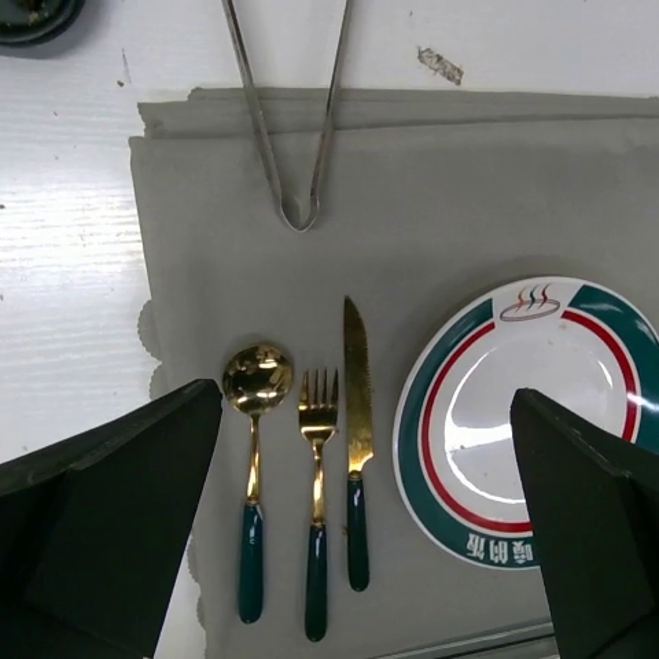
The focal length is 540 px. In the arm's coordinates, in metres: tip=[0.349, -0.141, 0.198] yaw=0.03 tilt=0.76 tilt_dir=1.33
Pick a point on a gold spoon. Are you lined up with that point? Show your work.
Gold spoon: pixel (257, 378)
Where the gripper would land if it went straight down: (302, 316)
Offset right in the picture ≈ -0.028 m
Offset up in the picture ≈ -0.035 m
Picture right, in the arm's axes = (cos(yaw), sin(yaw)) = (cos(0.03), sin(0.03)) = (1.000, 0.030)
Picture up, in the arm's axes = (-sin(yaw), cos(yaw)) = (-0.030, 1.000)
Move = offset right × picture right + offset up × picture up = -0.028 × (1.000, 0.030) + (-0.035) × (-0.030, 1.000) = (-0.027, -0.036) m
Goal = tip + move = (0.349, -0.141) + (-0.027, -0.036) = (0.322, -0.177) m
Length of the move = √((-0.027)² + (-0.036)²) = 0.045 m
Lined up (within 0.02 m)? 0.045 ≥ 0.02, so no
